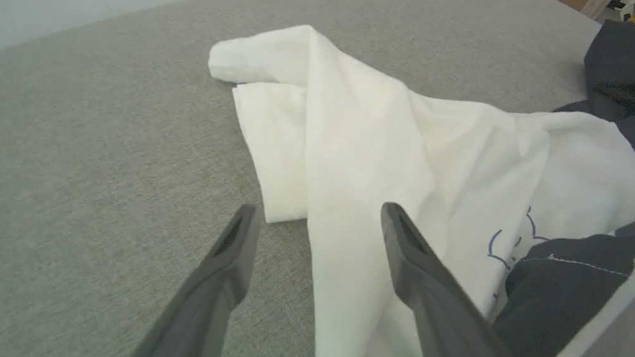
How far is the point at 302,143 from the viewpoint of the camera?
19.2 cm

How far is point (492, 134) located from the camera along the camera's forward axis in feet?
0.639

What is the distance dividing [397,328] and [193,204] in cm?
12.6

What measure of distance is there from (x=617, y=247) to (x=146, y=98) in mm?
296

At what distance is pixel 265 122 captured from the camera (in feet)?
0.645

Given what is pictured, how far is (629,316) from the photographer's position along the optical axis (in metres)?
0.185

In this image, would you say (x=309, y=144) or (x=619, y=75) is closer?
(x=309, y=144)

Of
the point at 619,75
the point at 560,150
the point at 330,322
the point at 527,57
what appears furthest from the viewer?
the point at 527,57

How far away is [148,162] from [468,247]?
19.5 cm

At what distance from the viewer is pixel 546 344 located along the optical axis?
5.07 inches

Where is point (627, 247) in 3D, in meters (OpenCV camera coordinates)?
(0.150, 0.034, 0.140)

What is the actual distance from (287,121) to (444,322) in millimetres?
156

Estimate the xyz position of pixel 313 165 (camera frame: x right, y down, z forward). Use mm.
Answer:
(-3, -7, 172)

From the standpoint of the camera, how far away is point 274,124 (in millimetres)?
197

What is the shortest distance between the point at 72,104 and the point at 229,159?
12.5 cm

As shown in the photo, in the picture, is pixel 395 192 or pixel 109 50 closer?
pixel 395 192

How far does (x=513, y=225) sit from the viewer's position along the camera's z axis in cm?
18.0

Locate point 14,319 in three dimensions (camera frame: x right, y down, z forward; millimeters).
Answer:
(-136, 64, 140)

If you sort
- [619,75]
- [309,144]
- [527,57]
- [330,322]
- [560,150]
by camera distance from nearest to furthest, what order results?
1. [330,322]
2. [309,144]
3. [560,150]
4. [619,75]
5. [527,57]

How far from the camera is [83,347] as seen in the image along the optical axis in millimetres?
137

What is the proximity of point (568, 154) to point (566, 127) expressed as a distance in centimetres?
2.1

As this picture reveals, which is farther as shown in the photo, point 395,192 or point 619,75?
point 619,75

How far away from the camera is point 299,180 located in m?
0.181
